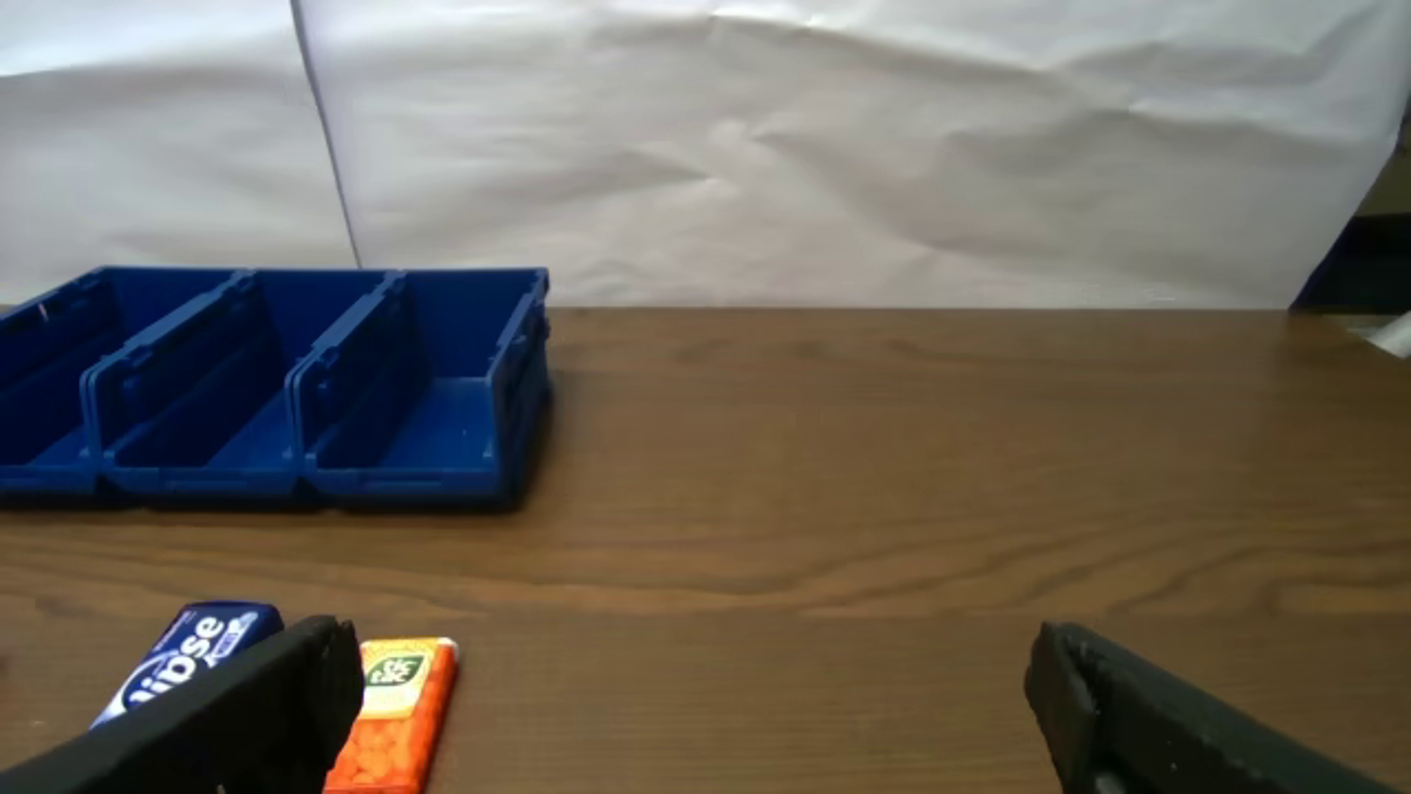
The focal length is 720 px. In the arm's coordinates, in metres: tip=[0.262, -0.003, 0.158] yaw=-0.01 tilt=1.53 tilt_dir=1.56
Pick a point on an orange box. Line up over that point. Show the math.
Orange box: at (395, 684)
Going straight down, the gripper lands: below the picture
Gap right in the picture: about -0.116 m
Gap up in the picture: about 0.103 m
Picture right, in the arm's axes = (cos(yaw), sin(yaw)) = (cos(-0.01), sin(-0.01)) = (1.000, -0.010)
Picture up, in the arm's axes = (-sin(yaw), cos(yaw)) = (0.010, 1.000)
Move = gap right * picture right + gap up * picture up = -0.116 * (1.000, -0.010) + 0.103 * (0.010, 1.000) = (-0.115, 0.104) m
New position = tip + move = (0.262, -0.003) + (-0.115, 0.104) = (0.147, 0.101) m
Length of the move = sqrt((-0.115)^2 + 0.104^2) = 0.155 m
Lined up before moving (within 0.02 m)? 0.155 >= 0.02, so no
